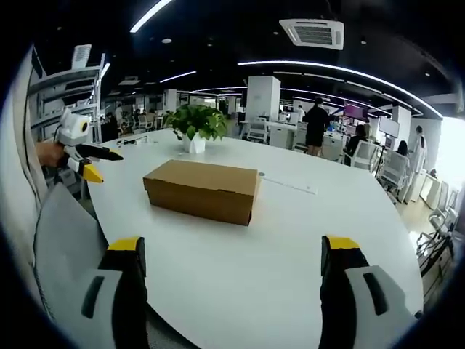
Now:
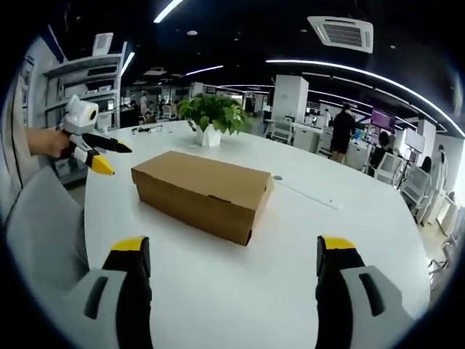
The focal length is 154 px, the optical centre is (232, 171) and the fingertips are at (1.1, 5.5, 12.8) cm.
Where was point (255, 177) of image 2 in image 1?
[246, 173]
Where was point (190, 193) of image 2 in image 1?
[202, 190]
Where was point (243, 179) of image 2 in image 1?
[239, 176]
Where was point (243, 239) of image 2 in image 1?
[245, 220]
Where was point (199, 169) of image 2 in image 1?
[202, 172]
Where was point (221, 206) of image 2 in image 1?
[226, 197]
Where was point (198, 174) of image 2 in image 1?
[203, 176]
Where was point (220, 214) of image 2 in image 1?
[225, 203]
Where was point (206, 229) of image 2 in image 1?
[212, 217]
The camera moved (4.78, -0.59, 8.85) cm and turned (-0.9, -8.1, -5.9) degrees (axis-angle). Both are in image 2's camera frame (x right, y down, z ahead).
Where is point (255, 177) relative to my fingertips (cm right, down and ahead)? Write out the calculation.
Same point in image 1: (246, 173)
Lens distortion: small
Without the rotation = (246, 173) rotated by (0.9, 8.1, 5.9) degrees = (268, 173)
Disparity in x = 268 - 255 = 13 px
Pixels from centre = 268 - 232 = 36 px
Depth = (focal length × move right - pixels from centre × move ahead) / disparity = (154 × 4.78 - 36 × 8.85) / 13 = (736.12 - 318.6) / 13 = 417.52 / 13 = 32.1 cm
Right of the camera ≈ 4.8 cm
Down from the camera ≈ 1.1 cm
From the fingertips = (right, down, depth) - fingertips = (4.8, 1.1, 32.1) - (1.1, 5.5, 12.8) = (3.7, -4.4, 19.3) cm
If I closed now, would that point be between the fingertips? no
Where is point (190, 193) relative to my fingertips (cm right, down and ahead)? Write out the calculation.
Same point in image 1: (202, 190)
Lens distortion: small
Without the rotation = (202, 190) rotated by (0.9, 8.1, 5.9) degrees = (223, 185)
Disparity in x = 223 - 190 = 33 px
Pixels from centre = 223 - 232 = -9 px
Depth = (focal length × move right - pixels from centre × move ahead) / disparity = (154 × 4.78 - (-9) × 8.85) / 33 = (736.12 - (-79.65)) / 33 = 815.77 / 33 = 24.7 cm
Right of the camera ≈ -7.0 cm
Down from the camera ≈ 3.5 cm
From the fingertips = (right, down, depth) - fingertips = (-7.0, 3.5, 24.7) - (1.1, 5.5, 12.8) = (-8.1, -2.0, 11.9) cm
If I closed now, would that point be between the fingertips? no
